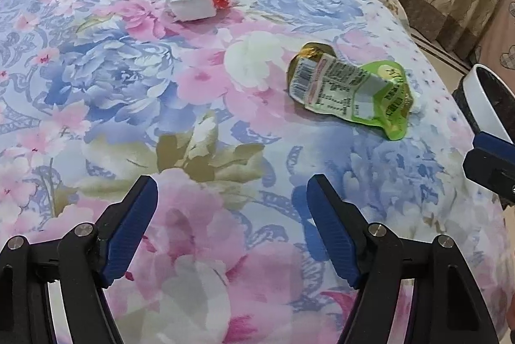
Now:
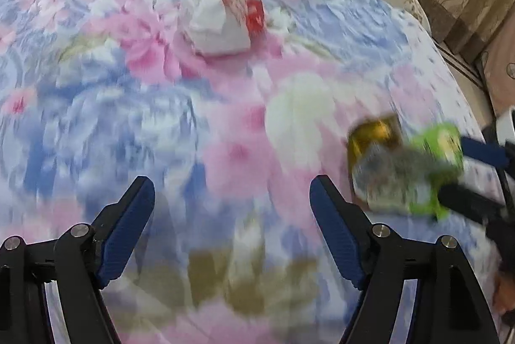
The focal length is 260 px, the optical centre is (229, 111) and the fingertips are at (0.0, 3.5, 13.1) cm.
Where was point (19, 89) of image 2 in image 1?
[45, 49]
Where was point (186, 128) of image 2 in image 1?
[165, 63]
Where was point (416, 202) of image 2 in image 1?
[357, 113]
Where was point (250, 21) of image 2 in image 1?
out of view
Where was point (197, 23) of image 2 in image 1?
out of view
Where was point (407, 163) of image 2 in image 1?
[339, 79]
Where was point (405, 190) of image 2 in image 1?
[347, 105]
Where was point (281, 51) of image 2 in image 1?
[242, 19]
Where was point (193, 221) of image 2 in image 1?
[164, 114]
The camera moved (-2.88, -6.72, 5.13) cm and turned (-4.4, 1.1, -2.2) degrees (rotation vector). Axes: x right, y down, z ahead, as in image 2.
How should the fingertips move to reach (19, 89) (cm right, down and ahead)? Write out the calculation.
Same point in image 1: (45, 49)
Lens distortion: too large to triangulate
Estimated depth ≈ 14.5 cm
Right of the camera ≈ -15.6 cm
Down from the camera ≈ -1.6 cm
Offset = (right, down, depth) - fingertips = (-15.6, -1.6, 14.5) - (0.0, 3.5, 13.1) = (-15.6, -5.1, 1.4) cm
Between the fingers? no
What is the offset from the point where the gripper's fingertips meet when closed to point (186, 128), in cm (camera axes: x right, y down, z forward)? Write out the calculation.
Same point in image 1: (165, 63)
Lens distortion: small
Without the rotation = (165, 63) rotated by (4.4, -1.1, 2.2) degrees = (161, 39)
Parallax in y = 39 - 128 = -89 px
Pixels from centre = 39 - 111 = -72 px
Depth = (focal length × move down - pixels from centre × move ahead) / parallax = (260 × (-6.72) - (-72) × 5.13) / (-89) = (-1747.2 - (-369.36)) / (-89) = -1377.84 / (-89) = 15.5 cm
Right of the camera = (x - centre x) × depth / focal length = (186 - 229) × 15.5 / 260 = -2.6 cm
Down from the camera = (y - centre y) × depth / focal length = (128 - 111) × 15.5 / 260 = 1.0 cm
Offset = (right, down, depth) - fingertips = (-2.6, 1.0, 15.5) - (0.0, 3.5, 13.1) = (-2.6, -2.5, 2.4) cm
Between the fingers? no
